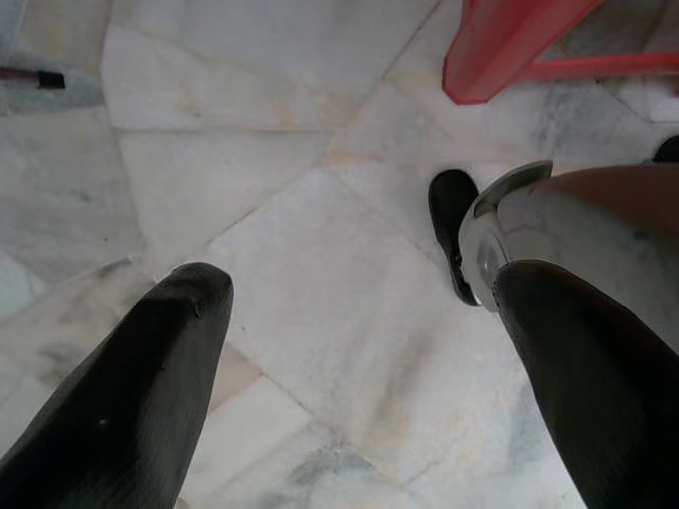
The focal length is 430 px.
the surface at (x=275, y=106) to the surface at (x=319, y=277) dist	0.26 metres.
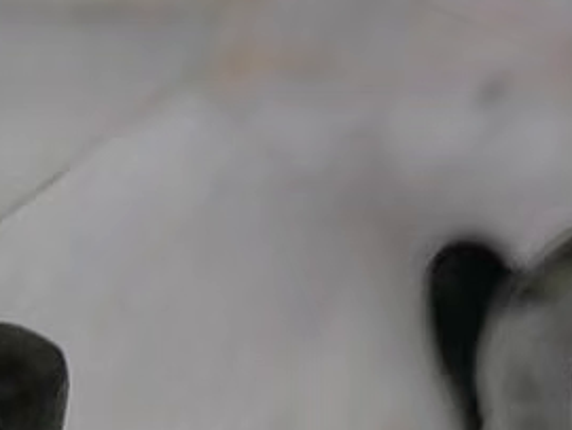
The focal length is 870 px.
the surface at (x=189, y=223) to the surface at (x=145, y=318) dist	0.08 metres.
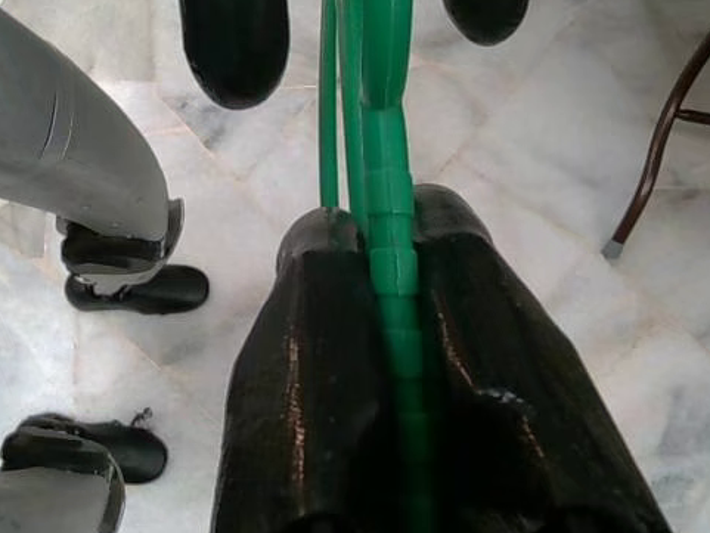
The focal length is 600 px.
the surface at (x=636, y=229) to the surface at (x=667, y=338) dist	0.16 metres.
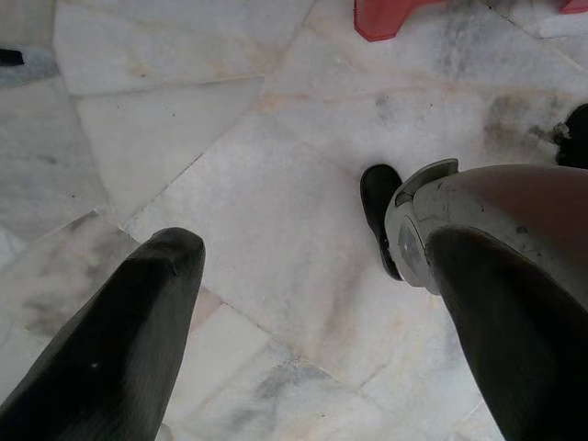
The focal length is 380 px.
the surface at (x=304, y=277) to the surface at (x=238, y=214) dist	0.16 metres.
